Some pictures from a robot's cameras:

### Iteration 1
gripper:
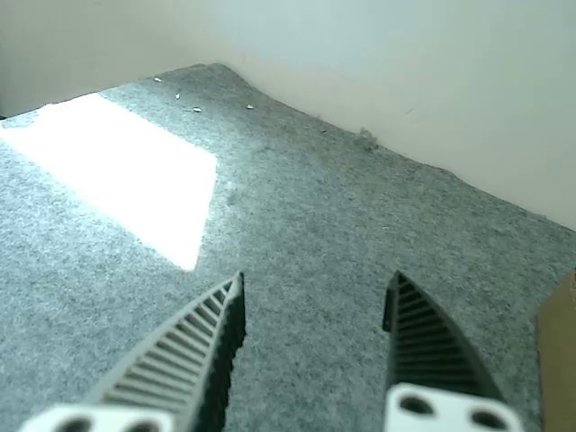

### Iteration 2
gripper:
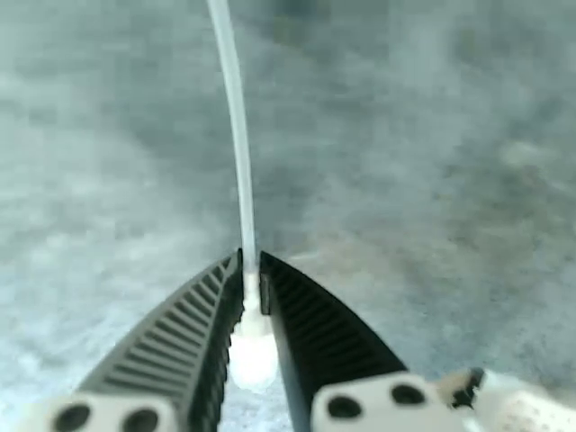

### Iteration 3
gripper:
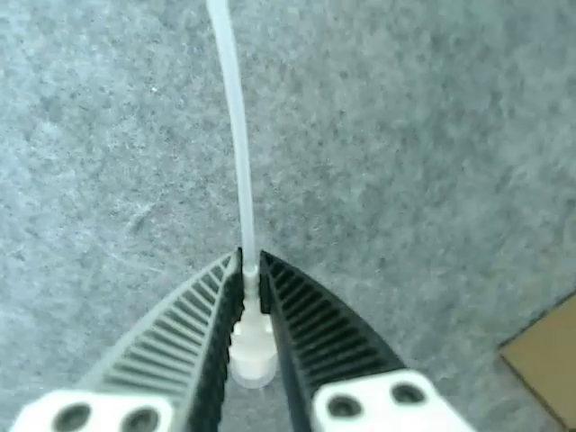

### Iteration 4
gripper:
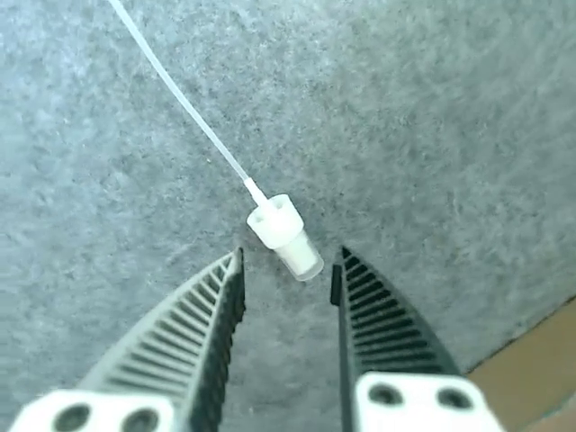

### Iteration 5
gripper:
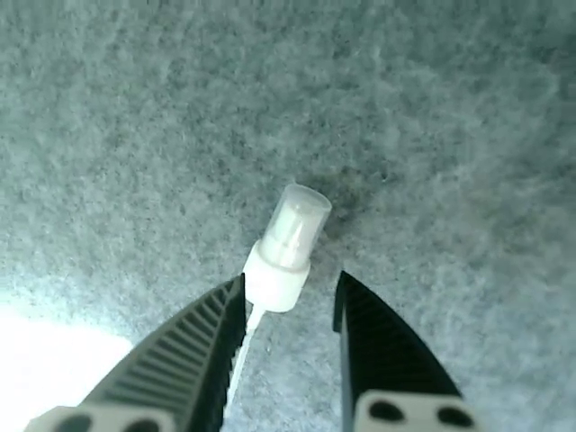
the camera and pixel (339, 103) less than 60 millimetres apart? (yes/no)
No.
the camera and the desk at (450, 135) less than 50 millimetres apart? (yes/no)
No.
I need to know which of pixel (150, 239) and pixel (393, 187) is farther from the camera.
Pixel (150, 239).
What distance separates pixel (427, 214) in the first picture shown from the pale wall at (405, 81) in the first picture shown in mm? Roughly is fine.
About 165 millimetres.
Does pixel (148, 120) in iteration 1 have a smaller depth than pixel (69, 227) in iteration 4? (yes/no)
No.
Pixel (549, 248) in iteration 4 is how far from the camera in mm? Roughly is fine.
About 230 millimetres.
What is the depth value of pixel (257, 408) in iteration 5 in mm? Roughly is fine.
About 200 millimetres.
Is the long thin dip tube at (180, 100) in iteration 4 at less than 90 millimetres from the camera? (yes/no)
No.
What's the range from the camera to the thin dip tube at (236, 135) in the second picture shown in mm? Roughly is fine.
About 110 millimetres.
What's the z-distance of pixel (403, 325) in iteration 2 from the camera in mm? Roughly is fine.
About 160 millimetres.
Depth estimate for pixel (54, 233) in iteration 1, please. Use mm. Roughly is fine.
About 301 millimetres.
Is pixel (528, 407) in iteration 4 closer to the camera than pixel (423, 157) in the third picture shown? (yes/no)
No.
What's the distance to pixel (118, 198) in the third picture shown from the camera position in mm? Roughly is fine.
About 162 millimetres.
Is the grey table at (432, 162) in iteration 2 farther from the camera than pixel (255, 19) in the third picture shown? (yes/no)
No.
